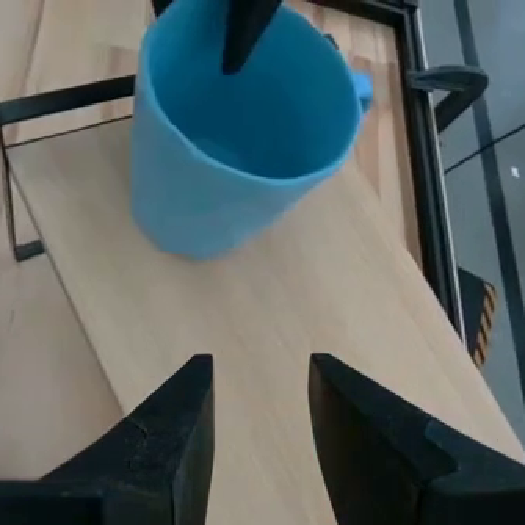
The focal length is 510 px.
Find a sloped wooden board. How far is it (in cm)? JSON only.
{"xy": [268, 298], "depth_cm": 27.7}
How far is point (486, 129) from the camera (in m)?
1.944
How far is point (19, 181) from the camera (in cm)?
25.7
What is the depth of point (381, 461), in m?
0.069
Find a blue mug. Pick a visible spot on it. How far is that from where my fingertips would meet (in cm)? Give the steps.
Where the fingertips would meet: pixel (268, 372), depth ≈ 10.9 cm
Blue mug: pixel (238, 141), depth ≈ 26.7 cm
Forward = object depth − fingertip depth = 26.7 − 10.9 = 15.8 cm
Right of the fingertips ≈ 0.0 cm
Down from the fingertips ≈ -9.4 cm
Straight-line distance = √(forward² + right² + down²) = √(15.8² + 0.0² + (-9.4)²) = 18.4 cm
